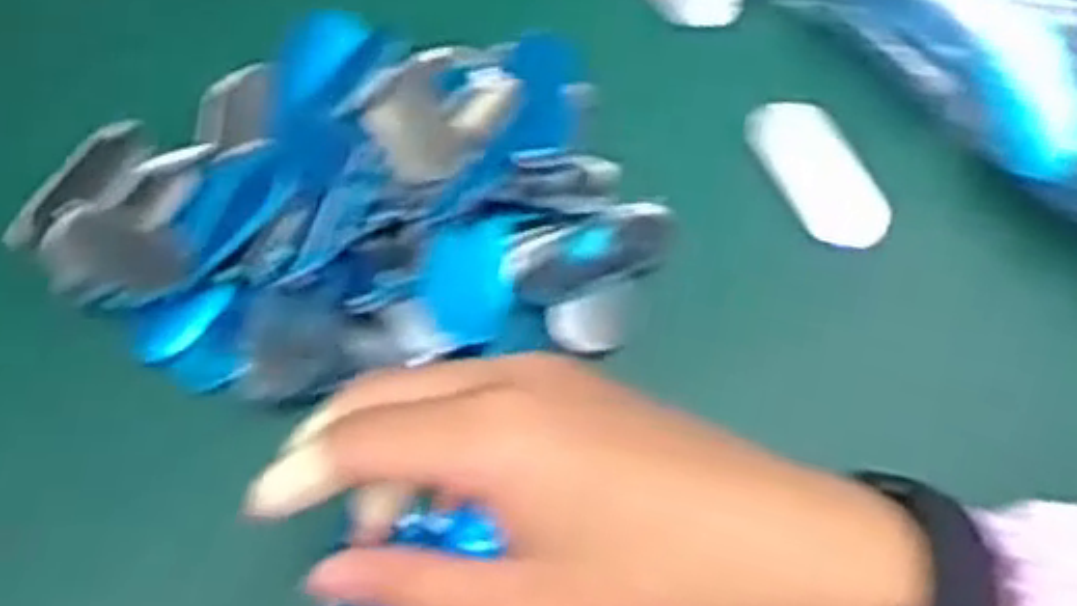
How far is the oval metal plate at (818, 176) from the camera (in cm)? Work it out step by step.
Edges: (770, 102), (870, 248)
True size ≈ 6.4 cm
Apparent size = √((870 - 770)² + (248 - 102)²) = 177 px
Focal length ≈ 1370 px
Distance = focal length × true size / apparent size = 1370 × 6.4 / 177 = 49.5 cm
